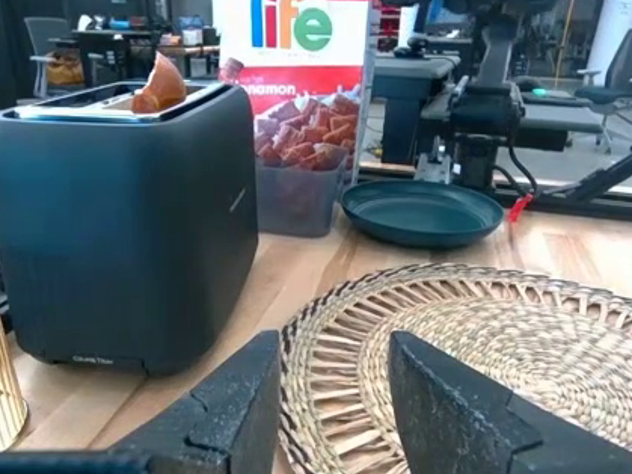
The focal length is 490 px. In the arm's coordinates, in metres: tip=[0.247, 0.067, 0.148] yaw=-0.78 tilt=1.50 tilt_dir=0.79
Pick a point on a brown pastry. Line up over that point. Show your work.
Brown pastry: pixel (159, 83)
Spot straight below the gripper: below the picture
Error right in the picture ~ -0.100 m
Error up in the picture ~ 0.252 m
Picture right, in the arm's axes = (cos(yaw), sin(yaw)) = (cos(-0.78), sin(-0.78)) = (0.711, -0.703)
Picture up, in the arm's axes = (-sin(yaw), cos(yaw)) = (0.703, 0.711)
Move = error right * picture right + error up * picture up = -0.100 * (0.711, -0.703) + 0.252 * (0.703, 0.711) = (0.106, 0.249) m
New position = tip + move = (0.247, 0.067) + (0.106, 0.249) = (0.353, 0.316) m
Distance to move = sqrt(0.106**2 + 0.249**2) = 0.271 m
Already lined up (within 0.02 m)? 0.271 >= 0.02, so no
